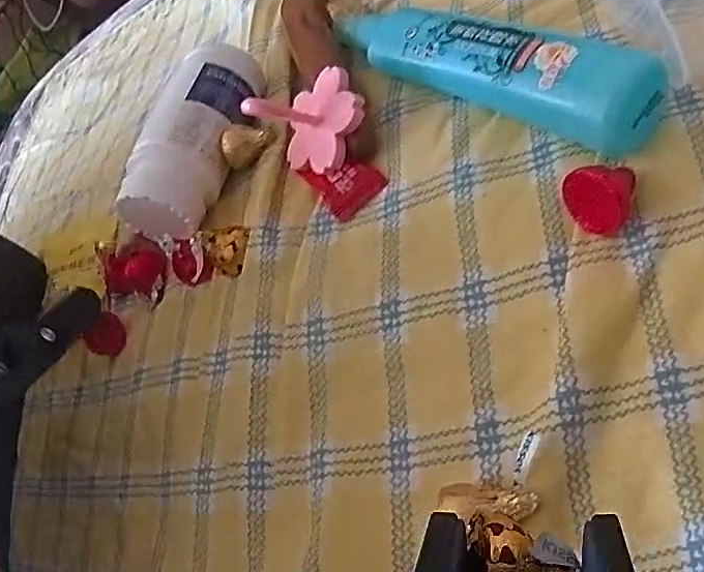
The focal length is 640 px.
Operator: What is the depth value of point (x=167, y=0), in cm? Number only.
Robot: 50.8
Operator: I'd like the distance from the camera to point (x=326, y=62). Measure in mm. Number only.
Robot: 284
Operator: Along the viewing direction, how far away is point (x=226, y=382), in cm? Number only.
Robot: 24.7
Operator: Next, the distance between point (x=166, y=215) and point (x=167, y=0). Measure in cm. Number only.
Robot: 32.5
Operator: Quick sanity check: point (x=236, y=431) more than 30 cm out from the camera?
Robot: No
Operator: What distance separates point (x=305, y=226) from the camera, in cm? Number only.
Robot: 25.9
